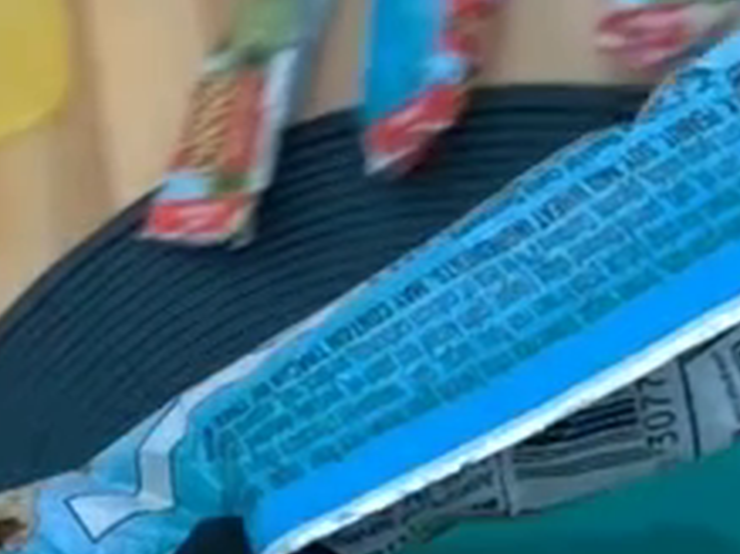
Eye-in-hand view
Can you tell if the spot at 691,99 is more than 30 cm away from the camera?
No
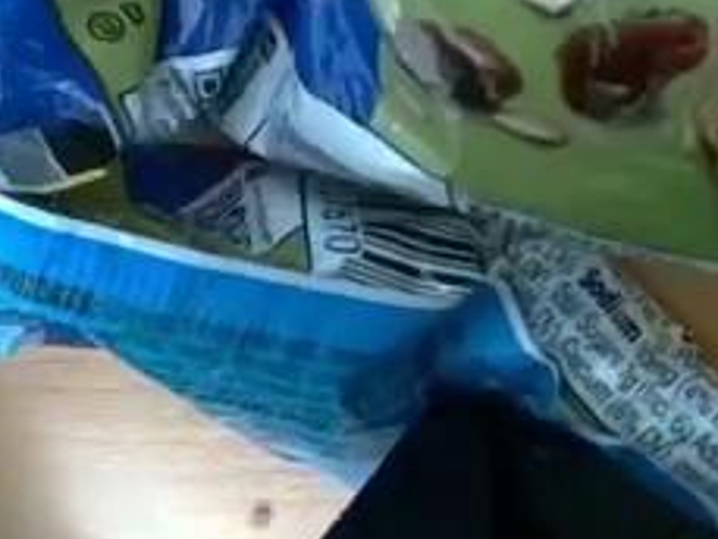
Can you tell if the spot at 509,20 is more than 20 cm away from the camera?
No
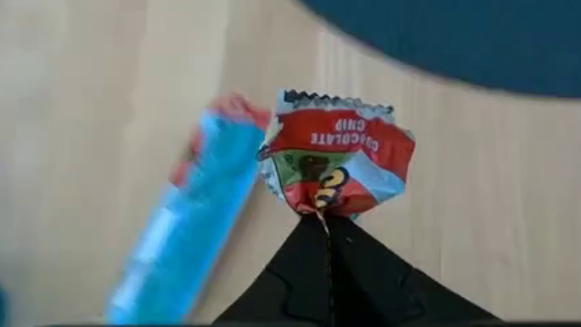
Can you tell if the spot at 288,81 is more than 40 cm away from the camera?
No
